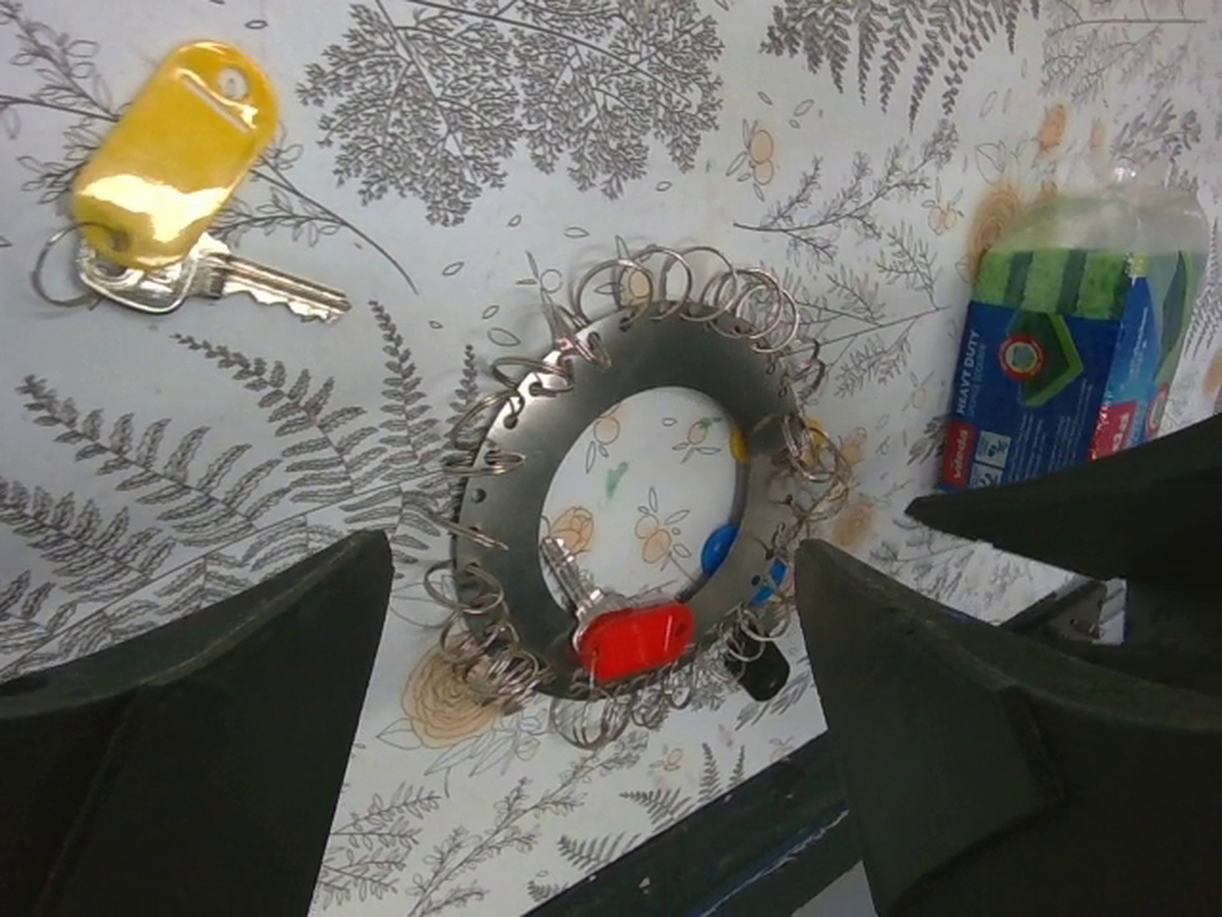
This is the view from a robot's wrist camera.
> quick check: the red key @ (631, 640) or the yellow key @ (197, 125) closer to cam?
The yellow key
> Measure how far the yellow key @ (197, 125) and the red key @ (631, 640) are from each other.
Around 19.1 cm
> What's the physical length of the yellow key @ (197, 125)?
Around 4.9 cm
